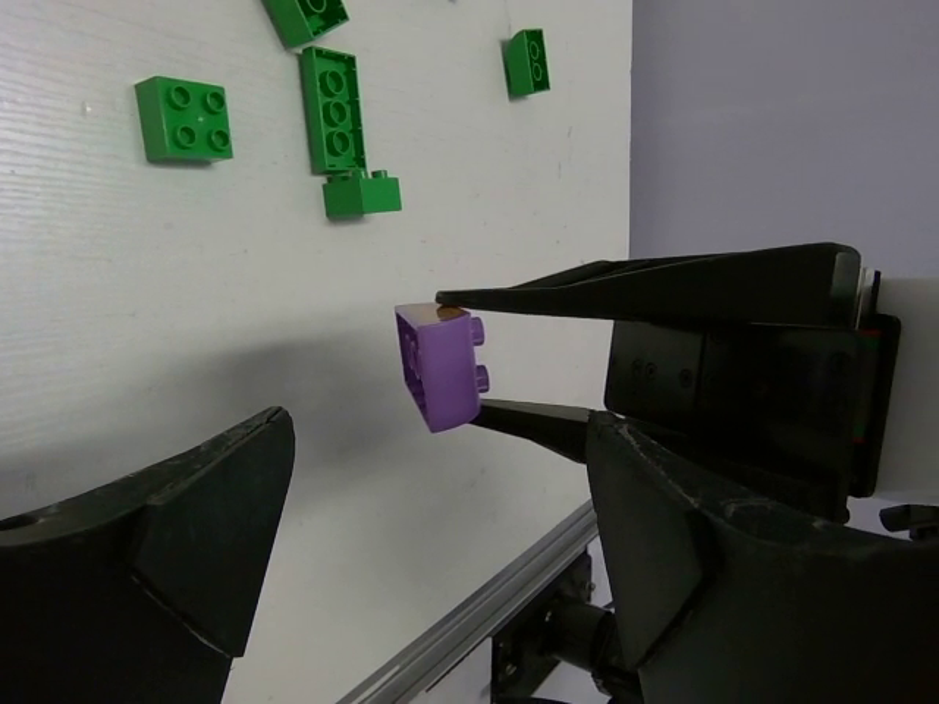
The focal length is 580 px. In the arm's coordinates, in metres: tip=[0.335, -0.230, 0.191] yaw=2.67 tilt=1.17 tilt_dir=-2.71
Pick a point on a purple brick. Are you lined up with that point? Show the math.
Purple brick: pixel (437, 336)
Going straight down, the gripper lands at: (116, 378)
Gap right in the image ≈ 0.013 m
Gap up in the image ≈ 0.021 m
Image right, in the arm's axes = (cos(yaw), sin(yaw)) = (cos(2.67), sin(2.67)) = (-0.891, 0.454)
Image up, in the arm's axes = (-sin(yaw), cos(yaw)) = (-0.454, -0.891)
Move = gap right · image right + gap up · image up = 0.013 · (-0.891, 0.454) + 0.021 · (-0.454, -0.891) = (-0.021, -0.013) m
New position = tip + move = (0.335, -0.230) + (-0.021, -0.013) = (0.314, -0.243) m
Length of the move = √((-0.021)² + (-0.013)²) = 0.025 m
Lined up (within 0.02 m)? 0.025 ≥ 0.02, so no
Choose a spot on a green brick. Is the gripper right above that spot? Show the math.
Green brick: pixel (184, 113)
Going straight down, the gripper lands at: (116, 378)
Gap right in the image ≈ 0.021 m
Gap up in the image ≈ 0.115 m
Image right, in the arm's axes = (cos(yaw), sin(yaw)) = (cos(2.67), sin(2.67)) = (-0.891, 0.454)
Image up, in the arm's axes = (-sin(yaw), cos(yaw)) = (-0.454, -0.891)
Move = gap right · image right + gap up · image up = 0.021 · (-0.891, 0.454) + 0.115 · (-0.454, -0.891) = (-0.071, -0.093) m
New position = tip + move = (0.335, -0.230) + (-0.071, -0.093) = (0.264, -0.323) m
Length of the move = √((-0.071)² + (-0.093)²) = 0.117 m
Lined up (within 0.02 m)? 0.117 ≥ 0.02, so no
